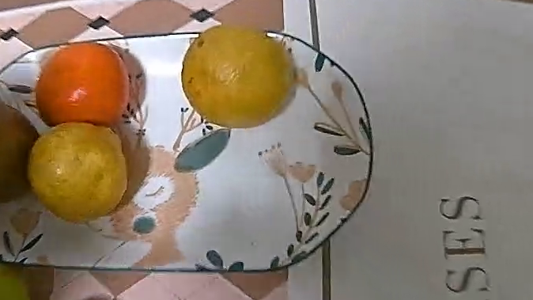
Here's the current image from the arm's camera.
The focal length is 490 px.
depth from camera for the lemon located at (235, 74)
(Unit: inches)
Its depth is about 10.0 in.
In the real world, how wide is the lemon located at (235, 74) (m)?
Around 0.063 m, I'd say.
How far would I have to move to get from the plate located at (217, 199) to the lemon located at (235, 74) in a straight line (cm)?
That's roughly 7.5 cm.
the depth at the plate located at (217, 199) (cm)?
28.9 cm from the camera.
